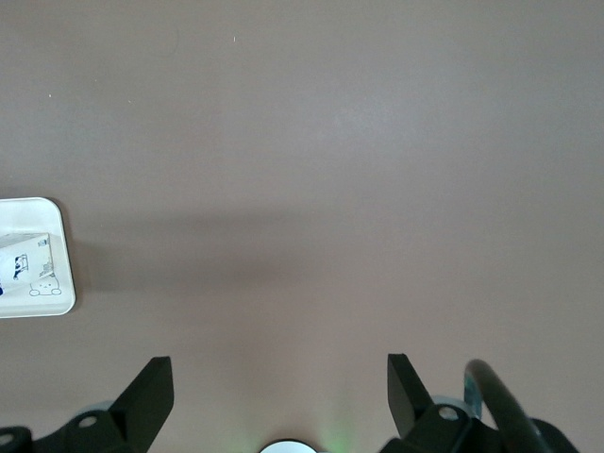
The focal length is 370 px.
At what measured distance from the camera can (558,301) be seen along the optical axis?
2.203 ft

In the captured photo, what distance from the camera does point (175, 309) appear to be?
0.679 meters

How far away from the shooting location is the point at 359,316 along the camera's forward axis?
679mm

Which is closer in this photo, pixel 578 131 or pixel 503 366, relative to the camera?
pixel 578 131

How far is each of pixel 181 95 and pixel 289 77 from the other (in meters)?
0.183

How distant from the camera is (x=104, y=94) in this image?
1.999 feet

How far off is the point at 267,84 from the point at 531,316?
63.7 cm

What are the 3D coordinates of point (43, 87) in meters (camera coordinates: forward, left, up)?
(0.608, 0.437, 0.237)

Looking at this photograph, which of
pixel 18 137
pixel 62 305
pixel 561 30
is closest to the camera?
pixel 561 30

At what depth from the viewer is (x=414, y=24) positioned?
1.920ft

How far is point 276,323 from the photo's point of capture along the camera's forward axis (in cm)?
68.2

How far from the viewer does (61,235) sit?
2.126ft

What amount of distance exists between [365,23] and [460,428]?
624 mm

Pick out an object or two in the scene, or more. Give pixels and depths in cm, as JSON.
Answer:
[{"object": "milk", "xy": [25, 260], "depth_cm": 59.6}, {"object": "tray", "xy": [39, 308], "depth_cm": 67.4}]

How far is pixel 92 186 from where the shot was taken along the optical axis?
0.638 meters

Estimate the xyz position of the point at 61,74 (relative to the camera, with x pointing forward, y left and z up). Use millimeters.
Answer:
(604, 405, 257)

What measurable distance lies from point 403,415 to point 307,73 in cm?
57.3

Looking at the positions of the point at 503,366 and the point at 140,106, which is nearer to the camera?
the point at 140,106
